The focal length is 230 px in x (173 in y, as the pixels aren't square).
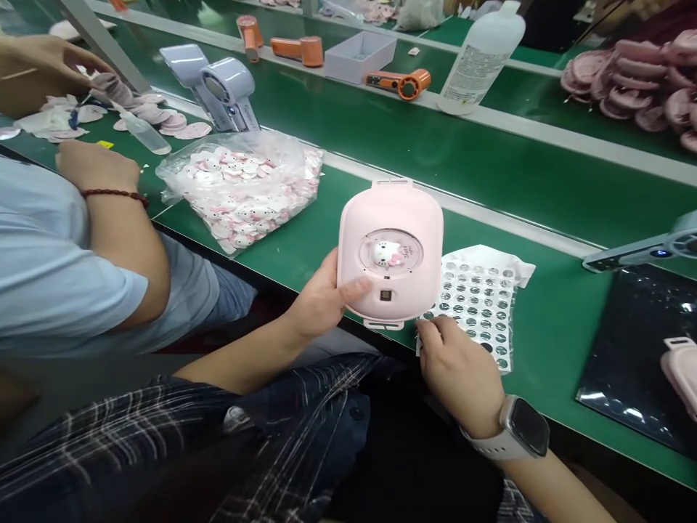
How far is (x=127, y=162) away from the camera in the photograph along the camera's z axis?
1.066ft

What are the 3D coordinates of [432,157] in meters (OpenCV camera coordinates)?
(0.254, -0.414, 0.688)

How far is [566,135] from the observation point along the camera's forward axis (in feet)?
1.789

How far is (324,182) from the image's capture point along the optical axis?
423mm

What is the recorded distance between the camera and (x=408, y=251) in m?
0.204

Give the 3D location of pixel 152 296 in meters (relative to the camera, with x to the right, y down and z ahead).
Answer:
(-0.247, 0.058, 0.277)

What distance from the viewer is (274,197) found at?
1.096ft

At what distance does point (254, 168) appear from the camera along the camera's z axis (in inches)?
15.36

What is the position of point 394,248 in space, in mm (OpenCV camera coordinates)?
(41, -15, 203)

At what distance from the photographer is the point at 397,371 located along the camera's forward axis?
0.433 m

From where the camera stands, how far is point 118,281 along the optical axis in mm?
232

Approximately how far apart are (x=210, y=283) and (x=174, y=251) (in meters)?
0.106

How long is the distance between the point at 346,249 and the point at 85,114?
0.721 m

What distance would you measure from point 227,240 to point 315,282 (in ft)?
0.662

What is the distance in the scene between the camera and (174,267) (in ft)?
1.339
